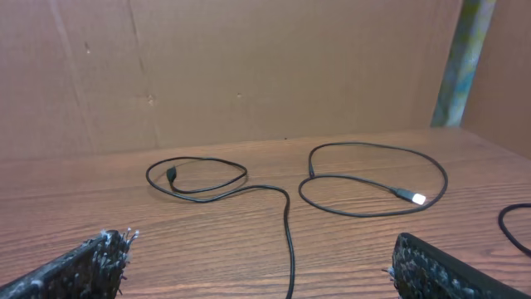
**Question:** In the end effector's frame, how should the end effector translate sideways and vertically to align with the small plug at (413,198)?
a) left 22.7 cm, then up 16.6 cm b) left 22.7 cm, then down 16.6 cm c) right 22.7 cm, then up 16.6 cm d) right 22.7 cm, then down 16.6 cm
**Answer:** d)

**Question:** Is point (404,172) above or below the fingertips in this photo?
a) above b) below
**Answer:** a)

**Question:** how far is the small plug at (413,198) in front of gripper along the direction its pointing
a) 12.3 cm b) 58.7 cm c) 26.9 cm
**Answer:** c)

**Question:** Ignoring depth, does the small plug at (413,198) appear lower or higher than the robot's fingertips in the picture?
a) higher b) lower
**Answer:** a)

